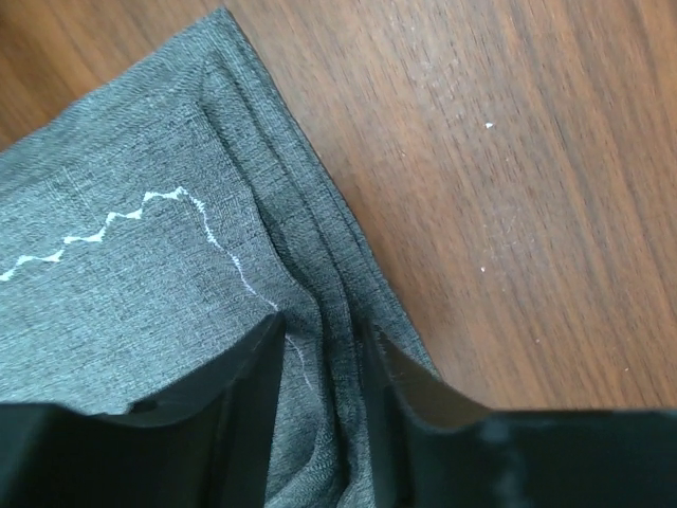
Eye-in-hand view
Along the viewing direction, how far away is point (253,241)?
14.3 centimeters.

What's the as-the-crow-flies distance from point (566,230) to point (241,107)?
11.8 centimeters.

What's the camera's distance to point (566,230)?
14.1 centimeters.

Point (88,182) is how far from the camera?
14.1 centimeters.

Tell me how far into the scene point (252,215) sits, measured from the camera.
14.1 centimeters.

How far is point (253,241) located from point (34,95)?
9.2 centimeters.

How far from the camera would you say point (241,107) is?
13.5 centimeters.

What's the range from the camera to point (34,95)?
14.3 centimeters.

